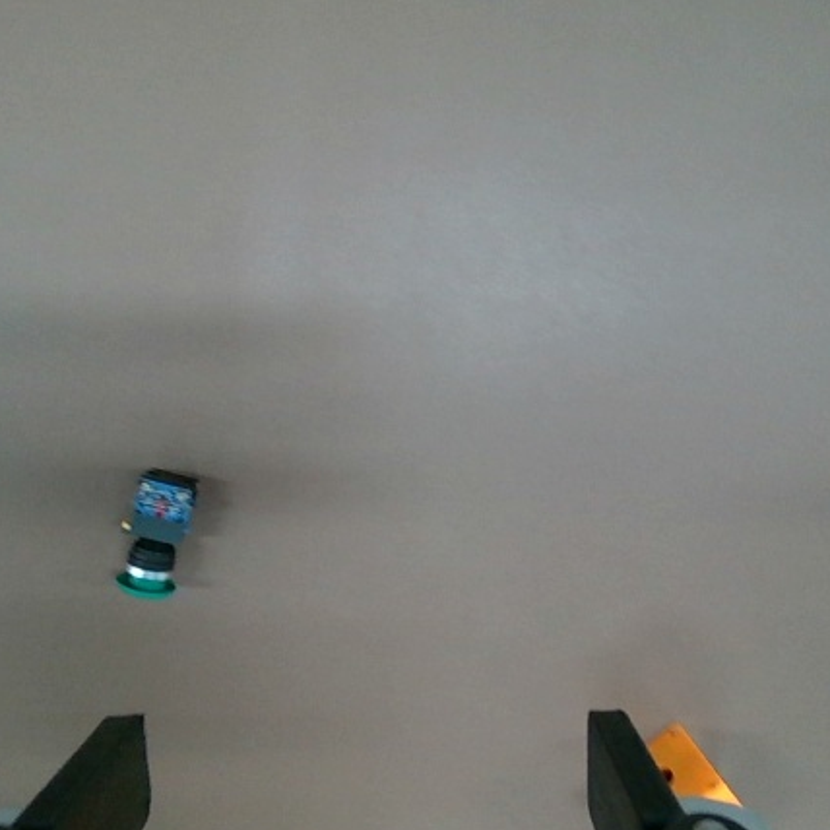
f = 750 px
Query: Along the tool's pointing axis, how far past the tip is the orange block seen at 689,766, in m?
Result: Estimated 0.336 m.
Query: Say whether the arm needs to shift left or right to align with the orange block seen at 689,766.
Result: I'd say right.
Query: How far ahead of your fingertips is the green-capped button seen at 156,538, counting only the way the gripper faces, in m?
Result: I'd say 0.311 m.
Query: Is the green-capped button seen at 156,538 located on the left relative to the gripper in this image? Answer yes or no.
Result: yes
